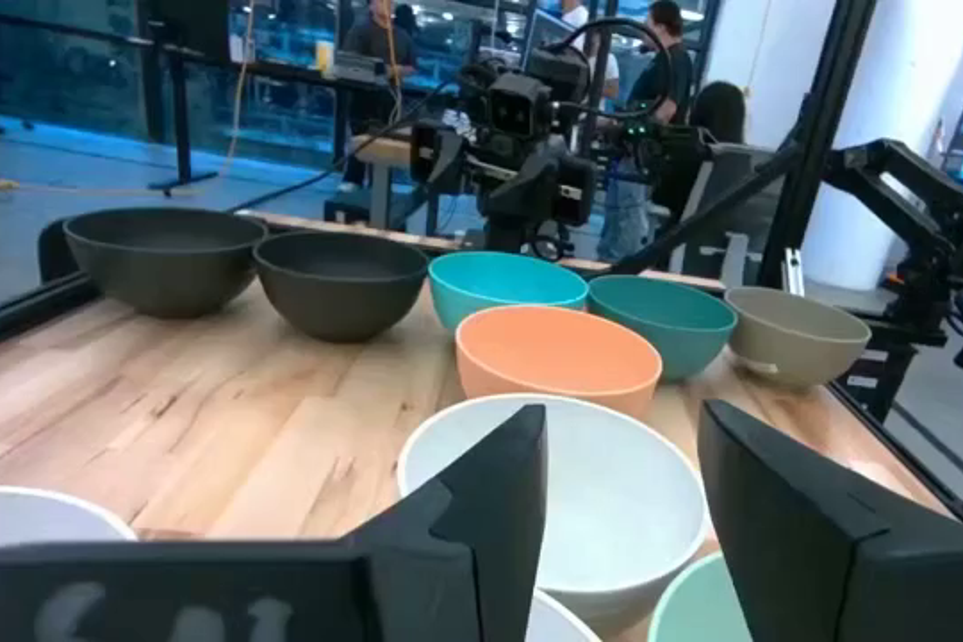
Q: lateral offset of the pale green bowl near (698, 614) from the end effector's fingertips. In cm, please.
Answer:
right by 3.9 cm
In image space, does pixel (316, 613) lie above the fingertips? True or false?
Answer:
false
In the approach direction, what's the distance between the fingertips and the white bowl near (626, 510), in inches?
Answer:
7.0 in
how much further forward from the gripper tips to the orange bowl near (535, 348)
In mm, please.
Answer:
349 mm
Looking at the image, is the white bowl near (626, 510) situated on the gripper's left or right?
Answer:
right
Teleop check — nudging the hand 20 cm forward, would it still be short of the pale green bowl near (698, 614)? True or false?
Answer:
false
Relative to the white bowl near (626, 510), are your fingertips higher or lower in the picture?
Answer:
higher
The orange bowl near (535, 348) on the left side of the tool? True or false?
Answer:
true
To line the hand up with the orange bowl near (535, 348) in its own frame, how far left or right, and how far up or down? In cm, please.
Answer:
left by 3.7 cm / down by 12.5 cm
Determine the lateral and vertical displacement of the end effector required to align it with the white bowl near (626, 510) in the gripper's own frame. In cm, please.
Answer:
right by 2.3 cm / down by 15.5 cm
